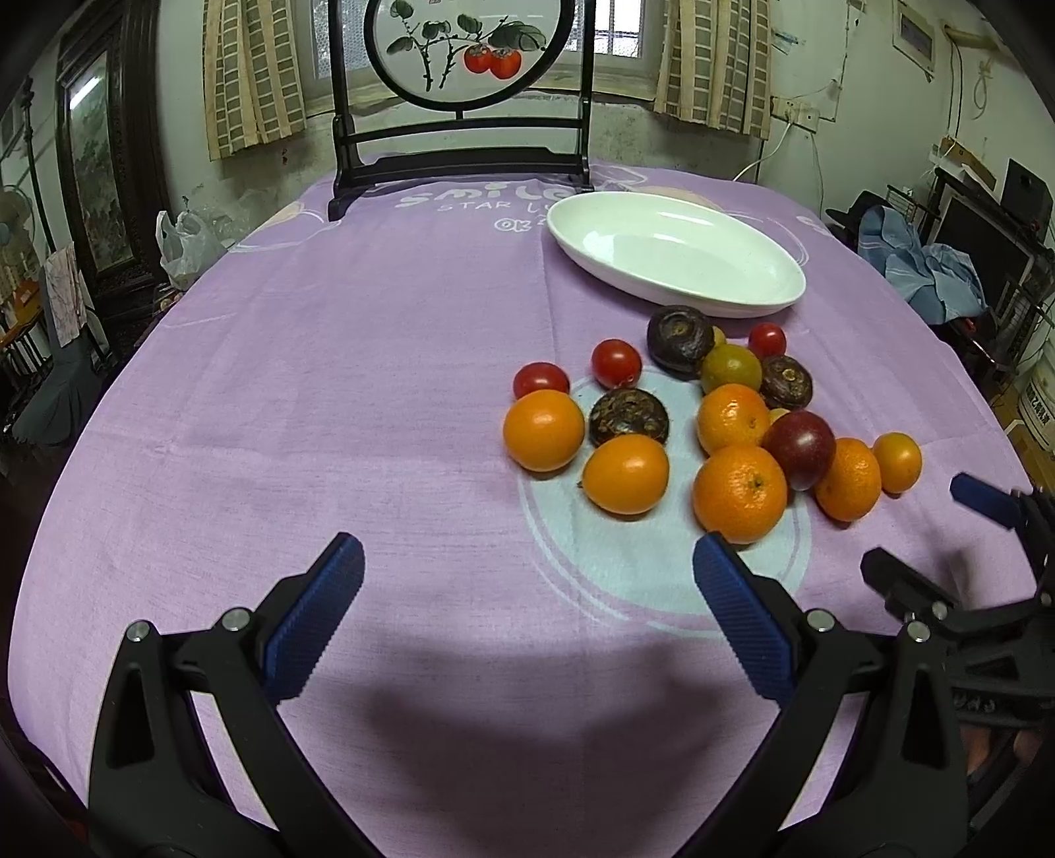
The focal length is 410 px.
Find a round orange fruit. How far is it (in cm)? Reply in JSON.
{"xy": [628, 472], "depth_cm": 16.5}
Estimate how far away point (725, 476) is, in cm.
15.6
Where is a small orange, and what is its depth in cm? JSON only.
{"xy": [848, 493], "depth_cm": 15.6}
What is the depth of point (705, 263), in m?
0.36
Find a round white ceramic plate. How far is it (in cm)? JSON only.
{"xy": [657, 248], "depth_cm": 37.0}
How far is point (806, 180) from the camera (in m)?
0.93
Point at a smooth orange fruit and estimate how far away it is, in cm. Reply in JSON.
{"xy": [742, 487], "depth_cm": 15.1}
